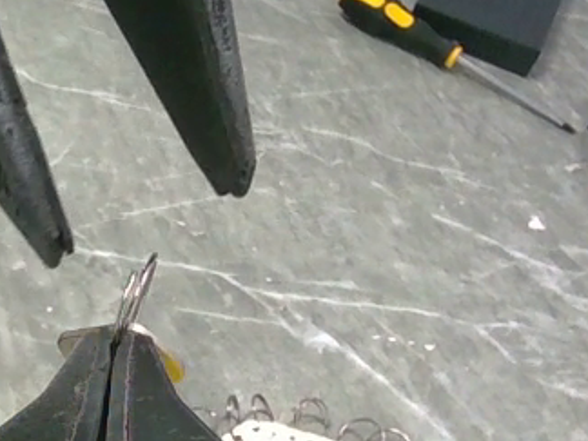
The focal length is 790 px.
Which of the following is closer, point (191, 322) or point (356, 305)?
point (191, 322)

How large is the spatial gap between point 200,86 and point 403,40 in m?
0.498

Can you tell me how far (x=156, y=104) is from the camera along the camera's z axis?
53.2cm

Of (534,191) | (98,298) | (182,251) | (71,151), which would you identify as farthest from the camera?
(534,191)

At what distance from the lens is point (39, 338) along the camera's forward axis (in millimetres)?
392

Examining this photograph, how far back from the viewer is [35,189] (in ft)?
0.432

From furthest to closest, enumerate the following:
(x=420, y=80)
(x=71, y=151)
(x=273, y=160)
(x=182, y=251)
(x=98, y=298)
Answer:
(x=420, y=80) > (x=273, y=160) > (x=71, y=151) > (x=182, y=251) > (x=98, y=298)

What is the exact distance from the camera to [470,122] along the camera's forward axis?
59.6cm

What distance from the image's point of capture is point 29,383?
0.374 m

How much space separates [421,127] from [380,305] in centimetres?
16.6

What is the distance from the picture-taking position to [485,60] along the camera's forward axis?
0.648 meters

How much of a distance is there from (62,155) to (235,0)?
224 mm

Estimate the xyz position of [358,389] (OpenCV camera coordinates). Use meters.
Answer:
(0.032, 0.089, 0.422)

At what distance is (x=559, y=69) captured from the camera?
0.666 meters

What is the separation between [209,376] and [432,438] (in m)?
0.118

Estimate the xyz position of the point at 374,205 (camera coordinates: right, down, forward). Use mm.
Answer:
(48, -9, 516)

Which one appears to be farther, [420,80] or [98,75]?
[420,80]

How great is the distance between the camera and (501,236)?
1.721ft

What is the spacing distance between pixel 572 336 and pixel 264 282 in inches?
7.11

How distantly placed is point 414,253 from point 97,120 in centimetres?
21.8

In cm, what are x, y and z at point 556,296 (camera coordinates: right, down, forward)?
(15.3, 4.6, 50.2)

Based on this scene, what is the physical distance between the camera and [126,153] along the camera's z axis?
1.625 ft

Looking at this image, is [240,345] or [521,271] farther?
[521,271]
